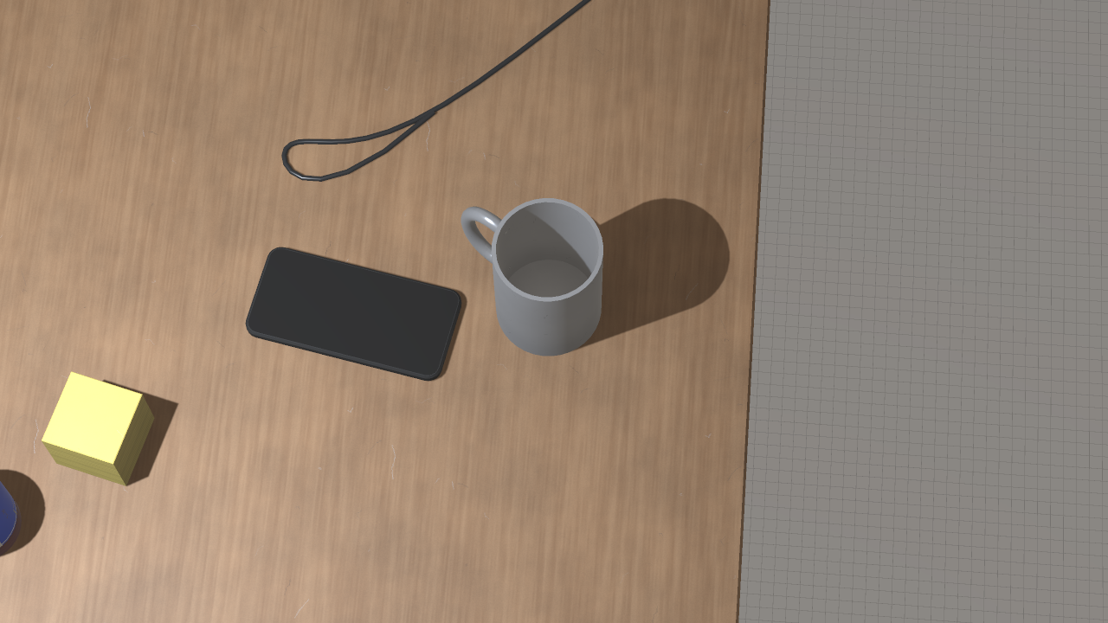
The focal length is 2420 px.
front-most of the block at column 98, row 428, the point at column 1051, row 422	block at column 98, row 428
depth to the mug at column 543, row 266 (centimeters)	172
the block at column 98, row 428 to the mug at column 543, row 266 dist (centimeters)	33
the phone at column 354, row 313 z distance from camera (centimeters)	171
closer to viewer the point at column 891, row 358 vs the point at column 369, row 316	point at column 369, row 316
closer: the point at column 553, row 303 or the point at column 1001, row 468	point at column 553, row 303
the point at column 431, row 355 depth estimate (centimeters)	170
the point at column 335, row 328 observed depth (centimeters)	170
